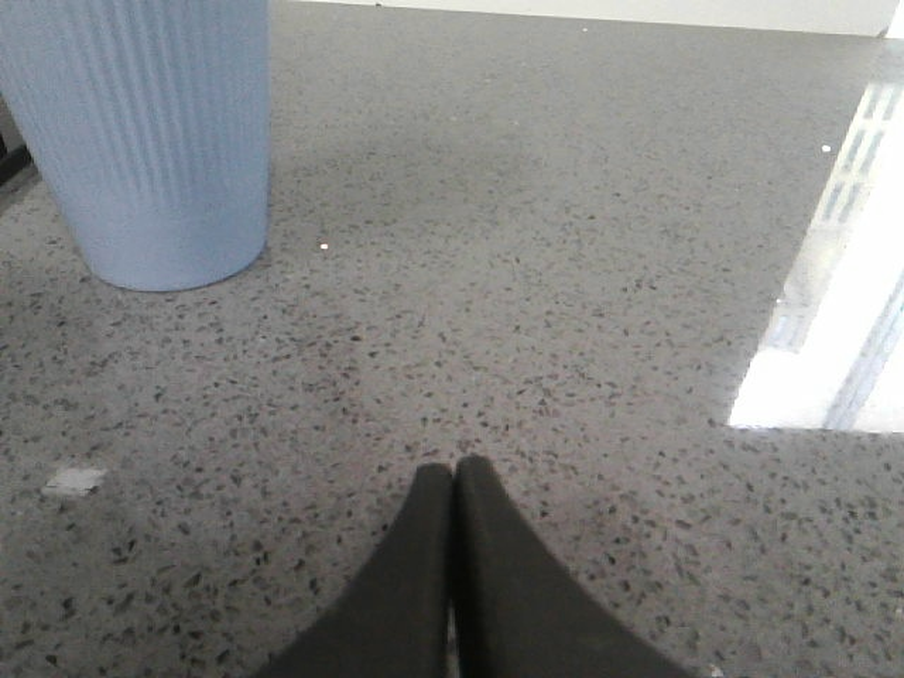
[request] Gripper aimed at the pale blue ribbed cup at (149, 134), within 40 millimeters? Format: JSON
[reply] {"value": false}
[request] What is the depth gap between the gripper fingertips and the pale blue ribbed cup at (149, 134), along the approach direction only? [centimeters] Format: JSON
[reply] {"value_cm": 8.4}
